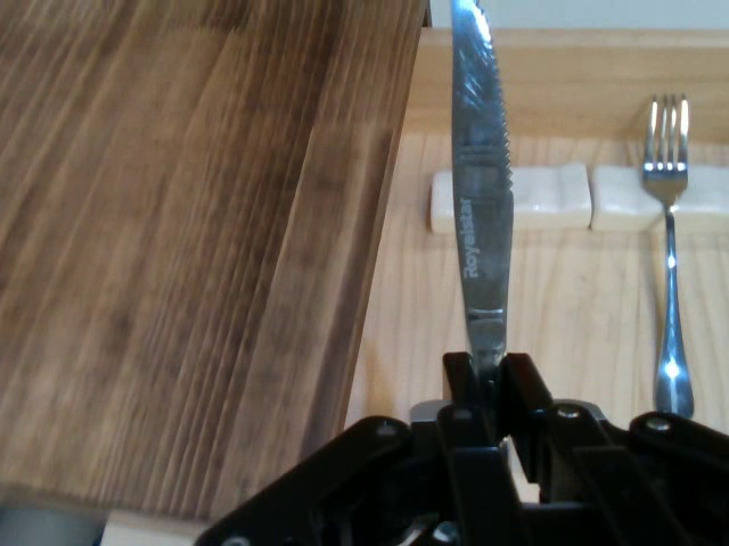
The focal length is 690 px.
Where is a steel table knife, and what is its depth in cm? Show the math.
Pixel: (481, 192)
Endpoints: (453, 191), (510, 188)
Size in the image = sqrt((510 - 453)**2 + (191 - 188)**2) = 57 px
Physical size ~ 1.4 cm
Depth = focal length * physical size / size in the image = 690 * 1.4 / 57 = 16.9 cm
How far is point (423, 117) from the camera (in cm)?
52.2
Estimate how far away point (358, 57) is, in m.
0.432
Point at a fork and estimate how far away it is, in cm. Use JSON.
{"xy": [670, 229], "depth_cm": 45.1}
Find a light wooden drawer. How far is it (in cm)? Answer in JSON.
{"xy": [570, 68], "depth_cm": 45.7}
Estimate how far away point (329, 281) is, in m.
0.358
